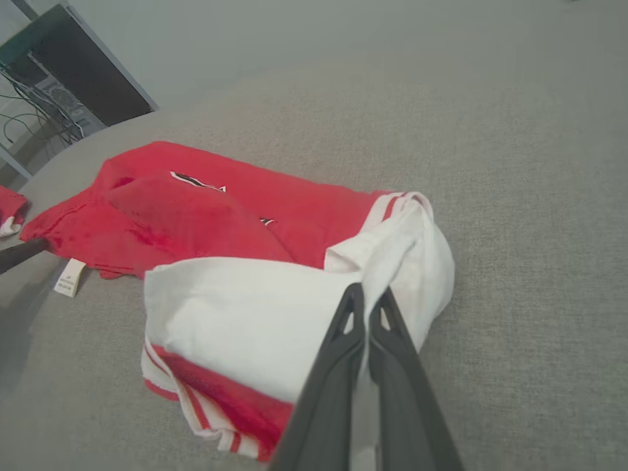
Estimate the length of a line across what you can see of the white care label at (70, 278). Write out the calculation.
True size ~ 3.3 cm
Edge pixels: (63, 293), (79, 261)
Apparent size = sqrt((79 - 63)**2 + (293 - 261)**2) = 36 px
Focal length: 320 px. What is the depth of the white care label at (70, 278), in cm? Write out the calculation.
Depth = focal length * true size / apparent size = 320 * 3.3 / 36 = 29.3 cm
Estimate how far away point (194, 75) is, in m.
0.78
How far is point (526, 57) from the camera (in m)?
0.26
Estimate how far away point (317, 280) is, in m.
0.12
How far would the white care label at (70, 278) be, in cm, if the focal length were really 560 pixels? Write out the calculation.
Depth = focal length * true size / apparent size = 560 * 3.3 / 36 = 51.3 cm
